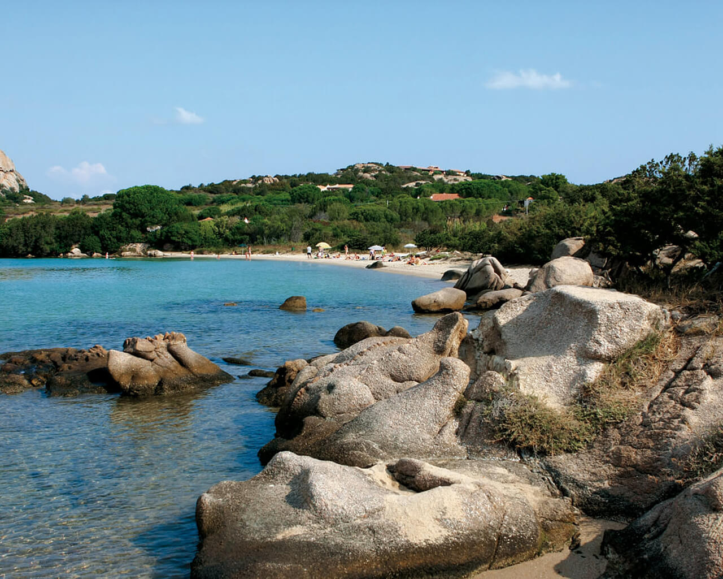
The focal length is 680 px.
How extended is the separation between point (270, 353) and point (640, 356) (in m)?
13.2

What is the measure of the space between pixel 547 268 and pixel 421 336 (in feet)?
44.4

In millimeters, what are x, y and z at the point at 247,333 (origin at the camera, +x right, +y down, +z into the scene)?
(-4065, 1576, 24172)

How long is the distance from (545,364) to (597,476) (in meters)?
1.68

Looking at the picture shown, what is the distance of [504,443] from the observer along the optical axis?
830cm

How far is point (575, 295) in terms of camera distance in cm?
927

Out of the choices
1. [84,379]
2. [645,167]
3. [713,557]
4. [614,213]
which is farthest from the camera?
[645,167]

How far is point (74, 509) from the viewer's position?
8773mm

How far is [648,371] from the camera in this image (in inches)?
336

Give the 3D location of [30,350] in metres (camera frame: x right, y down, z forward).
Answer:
(-9.30, 1.70, 19.09)

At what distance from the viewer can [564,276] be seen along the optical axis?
22375 millimetres

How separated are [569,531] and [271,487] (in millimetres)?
3138

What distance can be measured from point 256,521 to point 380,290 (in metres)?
34.3

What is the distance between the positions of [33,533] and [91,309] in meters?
25.9

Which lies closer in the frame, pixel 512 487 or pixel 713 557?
pixel 713 557

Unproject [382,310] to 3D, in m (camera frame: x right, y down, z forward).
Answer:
(0.93, 0.95, 30.64)

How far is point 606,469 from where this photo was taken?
7781mm

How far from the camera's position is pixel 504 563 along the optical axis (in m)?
6.57

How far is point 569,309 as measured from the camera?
9297 mm

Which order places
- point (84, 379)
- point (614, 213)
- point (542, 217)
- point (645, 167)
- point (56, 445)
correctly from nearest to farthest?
point (56, 445) < point (84, 379) < point (614, 213) < point (645, 167) < point (542, 217)

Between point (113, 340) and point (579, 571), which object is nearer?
point (579, 571)

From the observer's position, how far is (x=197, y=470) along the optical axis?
33.1ft
